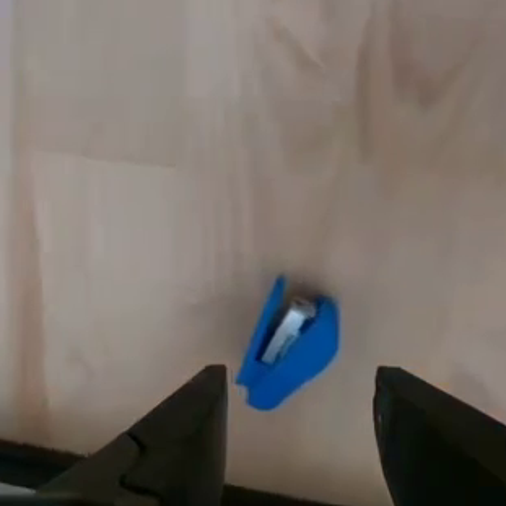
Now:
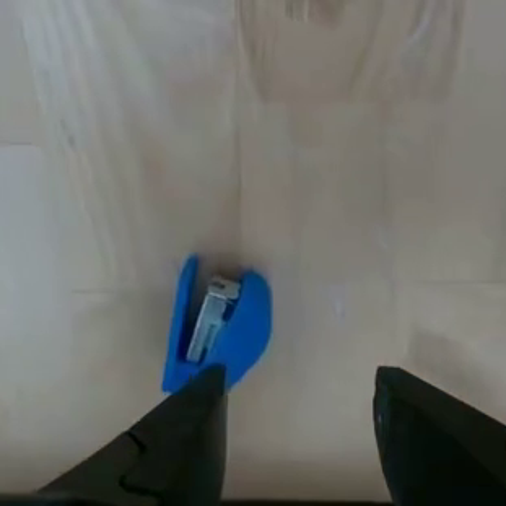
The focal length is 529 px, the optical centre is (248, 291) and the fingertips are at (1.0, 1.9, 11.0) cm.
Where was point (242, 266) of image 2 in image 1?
[320, 291]
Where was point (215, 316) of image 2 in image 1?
[294, 328]
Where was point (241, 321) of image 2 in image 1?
[313, 336]
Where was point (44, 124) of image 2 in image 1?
[185, 154]
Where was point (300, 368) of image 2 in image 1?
[355, 384]
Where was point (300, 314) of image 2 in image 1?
[362, 339]
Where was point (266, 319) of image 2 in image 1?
[334, 338]
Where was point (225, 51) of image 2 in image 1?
[339, 119]
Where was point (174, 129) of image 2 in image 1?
[287, 173]
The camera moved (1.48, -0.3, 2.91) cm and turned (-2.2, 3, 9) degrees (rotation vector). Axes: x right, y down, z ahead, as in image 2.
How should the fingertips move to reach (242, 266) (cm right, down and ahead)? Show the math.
Same point in image 1: (320, 291)
Lens distortion: small
Without the rotation = (320, 291) rotated by (2.2, -3, -9) degrees = (290, 262)
Disparity in x = 290 − 242 = 48 px
Pixels from centre = 290 − 248 = 42 px
Depth = (focal length × move right − pixels from centre × move ahead) / disparity = (529 × 1.48 − 42 × 2.91) / 48 = (782.92 − 122.22) / 48 = 660.7 / 48 = 13.8 cm
Right of the camera = (x − centre x) × depth / focal length = (242 − 248) × 13.8 / 529 = -0.2 cm
Down from the camera = (y − centre y) × depth / focal length = (266 − 291) × 13.8 / 529 = -0.7 cm
Offset = (right, down, depth) − fingertips = (-0.2, -0.7, 13.8) − (1.0, 1.9, 11.0) = (-1.2, -2.6, 2.8) cm
Is that point where the fingertips would close? no
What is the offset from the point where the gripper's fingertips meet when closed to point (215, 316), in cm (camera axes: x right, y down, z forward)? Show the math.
Same point in image 1: (294, 328)
Lens distortion: small
Without the rotation = (294, 328) rotated by (2.2, -3, -9) degrees = (270, 302)
Disparity in x = 270 − 215 = 55 px
Pixels from centre = 270 − 248 = 22 px
Depth = (focal length × move right − pixels from centre × move ahead) / disparity = (529 × 1.48 − 22 × 2.91) / 55 = (782.92 − 64.02) / 55 = 718.9 / 55 = 13.1 cm
Right of the camera = (x − centre x) × depth / focal length = (215 − 248) × 13.1 / 529 = -0.8 cm
Down from the camera = (y − centre y) × depth / focal length = (316 − 291) × 13.1 / 529 = 0.6 cm
Offset = (right, down, depth) − fingertips = (-0.8, 0.6, 13.1) − (1.0, 1.9, 11.0) = (-1.8, -1.3, 2.1) cm
Is that point where the fingertips would close? no
